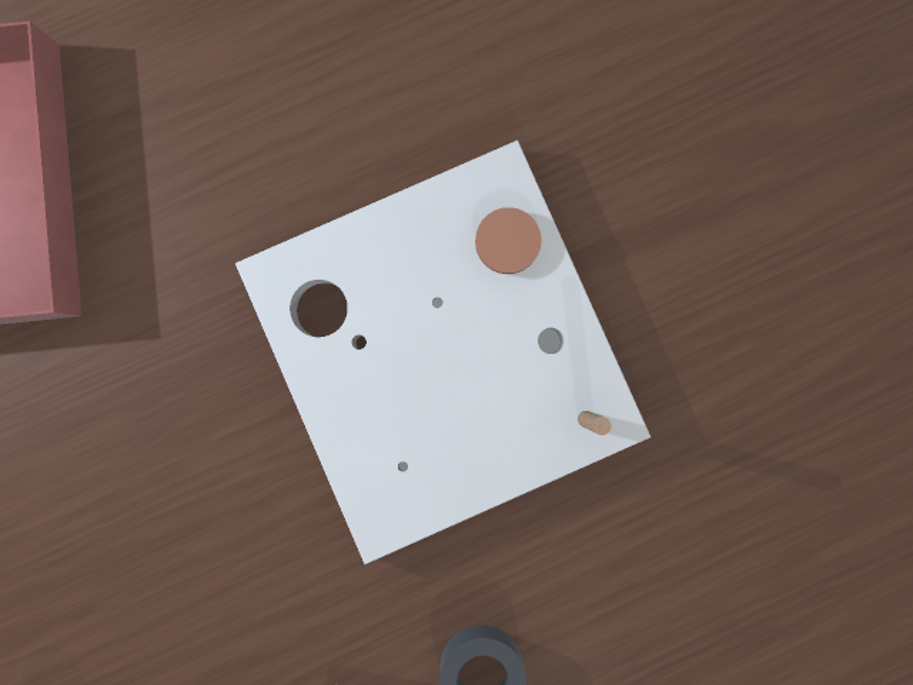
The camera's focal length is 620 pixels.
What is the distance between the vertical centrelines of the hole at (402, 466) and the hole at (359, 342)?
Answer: 8 cm
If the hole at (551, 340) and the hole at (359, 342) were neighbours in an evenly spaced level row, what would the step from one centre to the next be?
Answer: 12 cm
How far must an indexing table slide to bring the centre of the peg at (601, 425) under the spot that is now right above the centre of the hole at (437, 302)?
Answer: 12 cm
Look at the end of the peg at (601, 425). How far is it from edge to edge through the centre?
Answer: 1 cm
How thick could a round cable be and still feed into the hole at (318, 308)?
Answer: 4 cm
